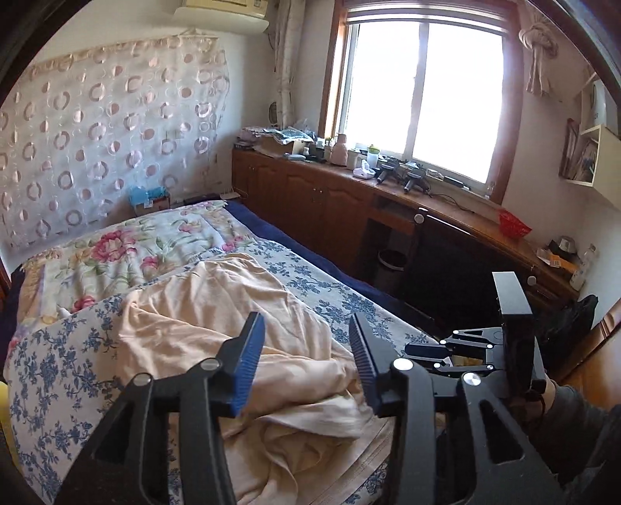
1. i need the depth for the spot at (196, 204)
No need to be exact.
Somewhere near 138 cm.
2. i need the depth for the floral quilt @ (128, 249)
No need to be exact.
Somewhere near 87 cm.
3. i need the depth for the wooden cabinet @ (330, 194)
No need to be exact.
Somewhere near 146 cm.
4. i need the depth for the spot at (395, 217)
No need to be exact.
Somewhere near 122 cm.
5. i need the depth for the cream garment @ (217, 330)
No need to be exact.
Somewhere near 31 cm.
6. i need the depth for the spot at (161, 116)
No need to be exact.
Somewhere near 137 cm.
